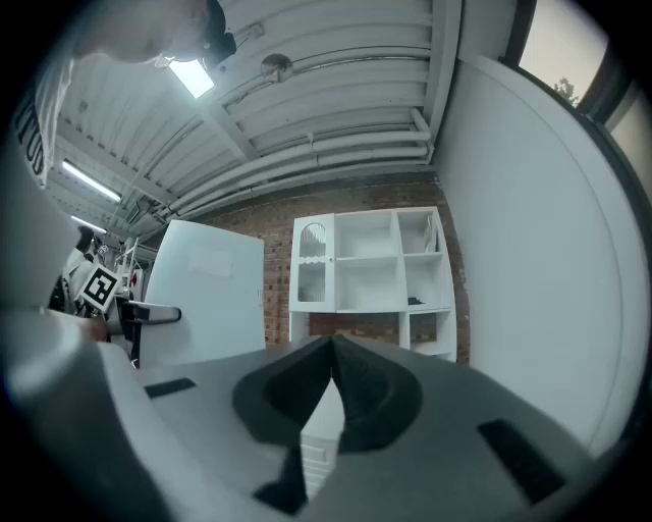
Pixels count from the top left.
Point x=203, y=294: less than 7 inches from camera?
Nope.
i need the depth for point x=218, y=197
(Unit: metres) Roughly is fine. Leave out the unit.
1.72
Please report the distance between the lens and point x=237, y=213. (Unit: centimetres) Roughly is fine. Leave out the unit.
179
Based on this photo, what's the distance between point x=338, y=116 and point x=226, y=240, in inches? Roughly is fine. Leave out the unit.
64
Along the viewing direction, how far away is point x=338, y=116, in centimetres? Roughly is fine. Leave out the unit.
118
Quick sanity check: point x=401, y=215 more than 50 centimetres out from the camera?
Yep.
